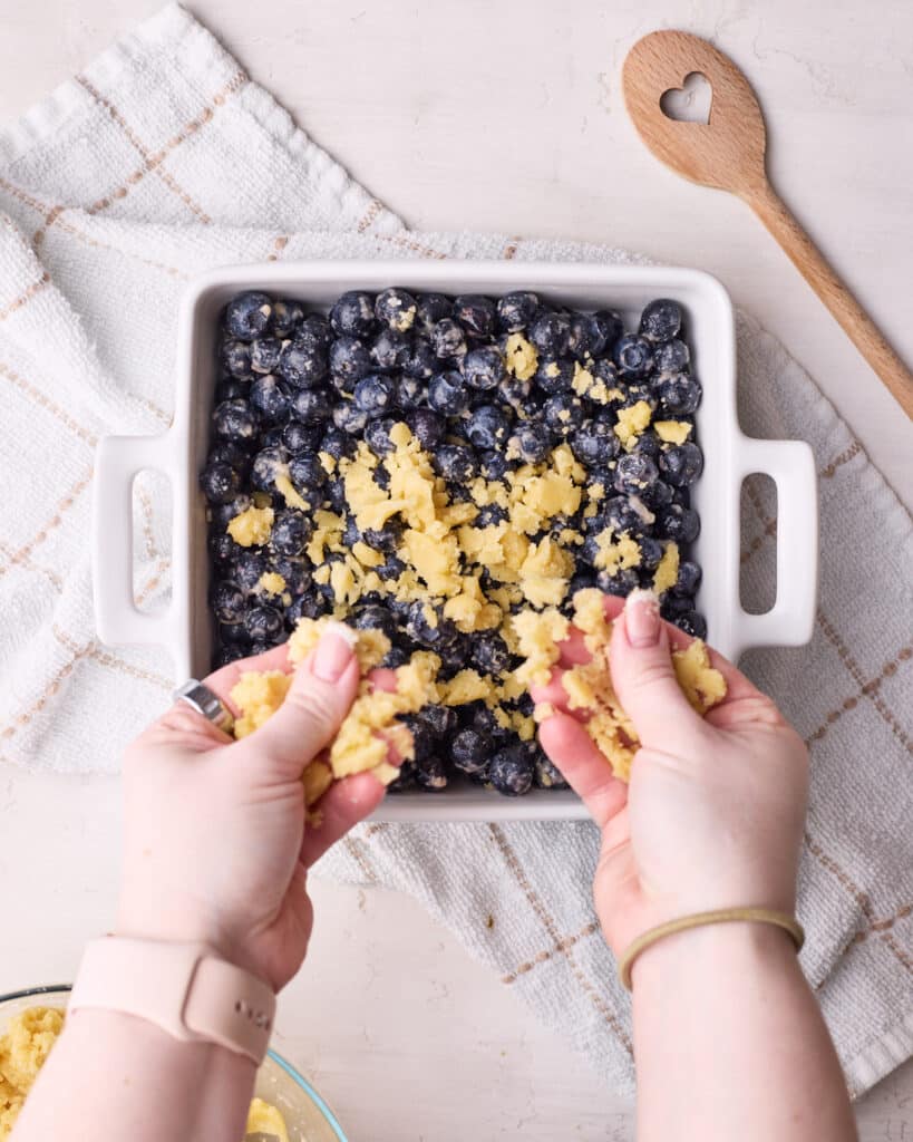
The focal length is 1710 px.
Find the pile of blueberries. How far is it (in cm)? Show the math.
Position in the image: (464, 438)
Edges: (200, 480), (700, 460)
Apparent size = √((700 - 200)² + (480 - 460)²) = 500 px
True size ≈ 19.5 cm
Distance from the camera = focal length × true size / apparent size = 1710 × 19.5 / 500 = 66.7 cm
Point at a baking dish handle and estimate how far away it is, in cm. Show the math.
Position in the image: (788, 542)
Edges: (784, 646), (786, 439)
Apparent size = √((786 - 784)² + (646 - 439)²) = 207 px
True size ≈ 7.8 cm
Distance from the camera = focal length × true size / apparent size = 1710 × 7.8 / 207 = 64.4 cm
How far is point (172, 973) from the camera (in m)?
0.538
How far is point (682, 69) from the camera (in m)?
0.738
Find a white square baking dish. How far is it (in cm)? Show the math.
Position in the image: (469, 279)
Edges: (98, 473), (812, 473)
Apparent size = 812 - 98 = 714 px
True size ≈ 27.3 cm
Distance from the camera = focal length × true size / apparent size = 1710 × 27.3 / 714 = 65.4 cm
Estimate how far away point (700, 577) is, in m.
0.667
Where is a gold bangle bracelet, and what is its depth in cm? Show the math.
Position in the image: (703, 921)
Edges: (619, 960), (795, 917)
Apparent size = √((795 - 619)² + (960 - 917)²) = 181 px
True size ≈ 5.9 cm
Distance from the camera = focal length × true size / apparent size = 1710 × 5.9 / 181 = 55.7 cm
